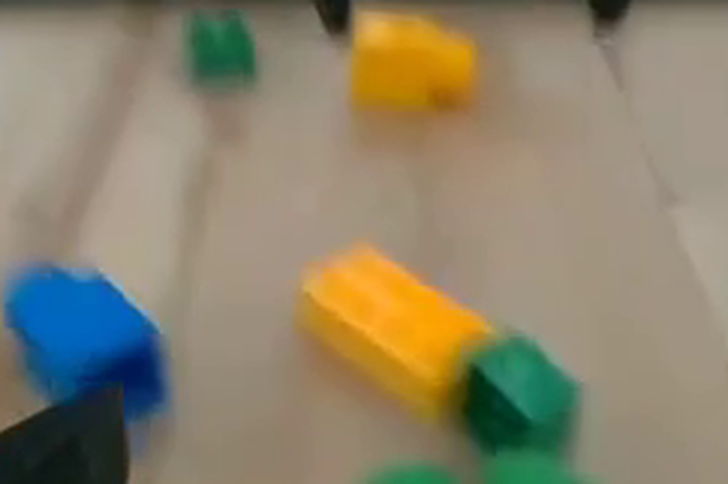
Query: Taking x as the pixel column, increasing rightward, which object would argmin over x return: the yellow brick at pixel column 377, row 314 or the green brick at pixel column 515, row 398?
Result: the yellow brick
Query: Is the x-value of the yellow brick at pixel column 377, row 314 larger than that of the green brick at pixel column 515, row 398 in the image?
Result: no
